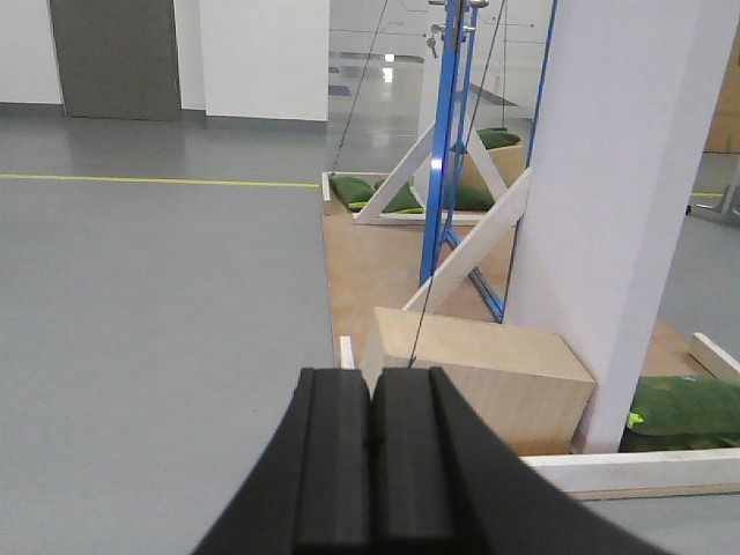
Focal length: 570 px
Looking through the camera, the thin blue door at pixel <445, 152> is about 1.71 m away.
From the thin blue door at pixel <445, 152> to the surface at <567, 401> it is 0.80 m.
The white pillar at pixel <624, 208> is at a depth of 1.18 m.
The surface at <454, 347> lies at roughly 1.28 m from the camera.
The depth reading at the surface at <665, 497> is 1.32 m.
